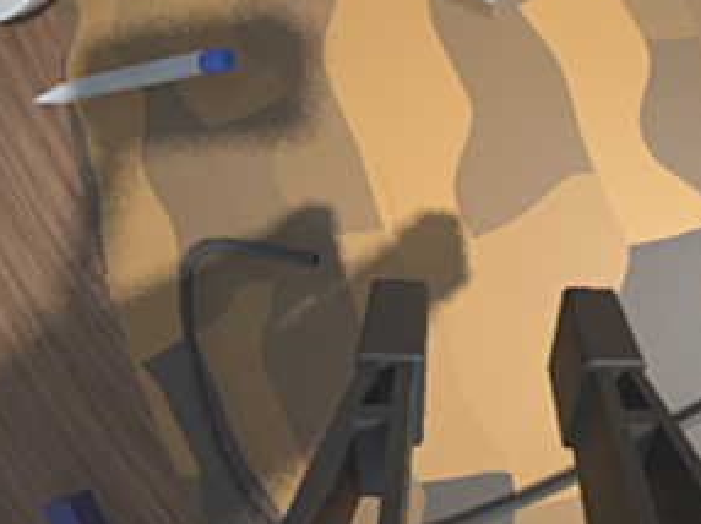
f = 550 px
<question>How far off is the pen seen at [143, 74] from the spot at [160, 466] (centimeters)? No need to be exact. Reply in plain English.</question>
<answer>I get 15 centimeters.</answer>
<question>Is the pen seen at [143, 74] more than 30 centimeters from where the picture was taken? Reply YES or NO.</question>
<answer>NO</answer>
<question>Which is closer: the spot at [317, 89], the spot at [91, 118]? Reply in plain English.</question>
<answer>Closer: the spot at [317, 89]</answer>
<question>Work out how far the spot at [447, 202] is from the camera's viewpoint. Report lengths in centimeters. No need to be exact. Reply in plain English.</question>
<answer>Estimated at 16 centimeters.</answer>
